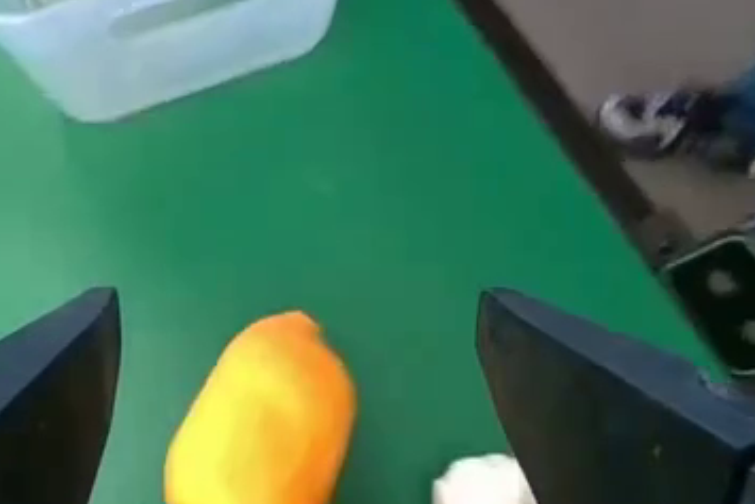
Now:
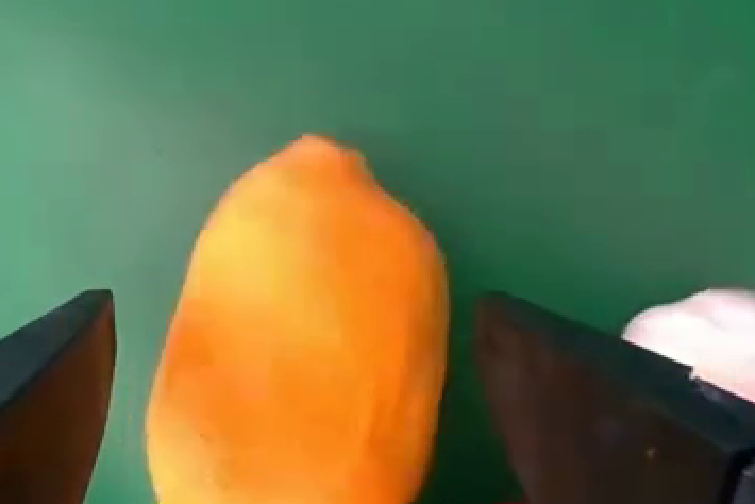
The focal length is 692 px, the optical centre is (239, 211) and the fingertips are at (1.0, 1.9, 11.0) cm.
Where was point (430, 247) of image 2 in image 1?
[349, 381]
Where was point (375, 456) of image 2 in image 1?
[306, 473]
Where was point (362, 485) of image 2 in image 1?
[294, 493]
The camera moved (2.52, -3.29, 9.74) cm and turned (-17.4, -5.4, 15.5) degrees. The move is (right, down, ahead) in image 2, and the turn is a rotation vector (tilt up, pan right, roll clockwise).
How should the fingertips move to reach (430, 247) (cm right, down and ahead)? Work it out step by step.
Match in image 1: (349, 381)
Lens distortion: small
Without the rotation = (349, 381) rotated by (17.4, 5.4, -15.5) degrees = (427, 127)
Shift in y = 127 − 247 = -120 px
Pixels from centre = 127 − 211 = -84 px
Depth = (focal length × move down − pixels from centre × move ahead) ÷ shift = (692 × (-3.29) − (-84) × 9.74) ÷ (-120) = (-2276.68 − (-818.16)) ÷ (-120) = -1458.52 ÷ (-120) = 12.2 cm
Right of the camera = (x − centre x) × depth ÷ focal length = (430 − 239) × 12.2 ÷ 692 = 3.4 cm
Down from the camera = (y − centre y) × depth ÷ focal length = (247 − 211) × 12.2 ÷ 692 = 0.6 cm
Offset = (right, down, depth) − fingertips = (3.4, 0.6, 12.2) − (1.0, 1.9, 11.0) = (2.4, -1.3, 1.2) cm
Would closing now pinch that exact spot? no
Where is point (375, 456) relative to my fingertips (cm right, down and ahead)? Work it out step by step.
Match in image 1: (306, 473)
Lens distortion: small
Without the rotation = (306, 473) rotated by (17.4, 5.4, -15.5) degrees = (404, 222)
Shift in y = 222 − 456 = -234 px
Pixels from centre = 222 − 211 = 11 px
Depth = (focal length × move down − pixels from centre × move ahead) ÷ shift = (692 × (-3.29) − 11 × 9.74) ÷ (-234) = (-2276.68 − 107.14) ÷ (-234) = -2383.82 ÷ (-234) = 10.2 cm
Right of the camera = (x − centre x) × depth ÷ focal length = (375 − 239) × 10.2 ÷ 692 = 2.0 cm
Down from the camera = (y − centre y) × depth ÷ focal length = (456 − 211) × 10.2 ÷ 692 = 3.6 cm
Offset = (right, down, depth) − fingertips = (2.0, 3.6, 10.2) − (1.0, 1.9, 11.0) = (1.0, 1.7, -0.8) cm
Would closing now pinch that exact spot? maybe
